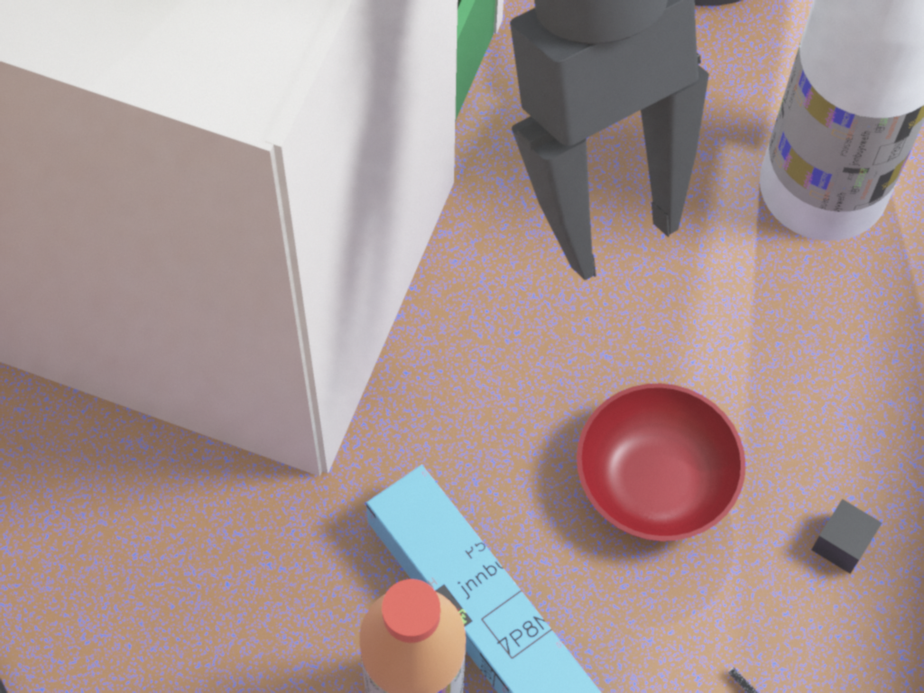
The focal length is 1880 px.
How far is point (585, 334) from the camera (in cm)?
123.1
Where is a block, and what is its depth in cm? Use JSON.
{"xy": [846, 536], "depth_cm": 114.5}
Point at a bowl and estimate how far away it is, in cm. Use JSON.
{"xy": [660, 462], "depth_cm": 118.9}
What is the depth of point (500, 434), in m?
1.200
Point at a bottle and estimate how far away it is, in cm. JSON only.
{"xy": [412, 642], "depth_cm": 96.8}
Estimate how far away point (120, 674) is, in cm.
113.1
